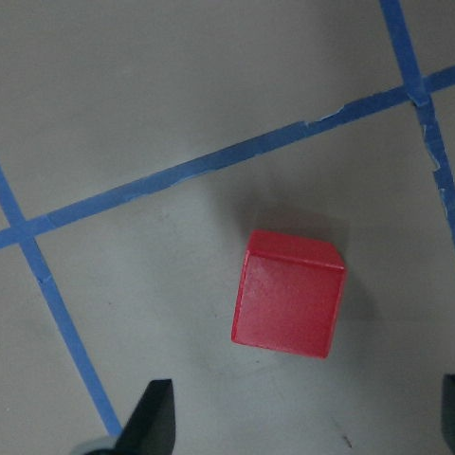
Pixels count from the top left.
How far away from the fingertips is the red block near (x=292, y=275)? Roughly is fine. Use a full sentence.
The distance separating the red block near (x=292, y=275) from the fingertips is 6 cm.
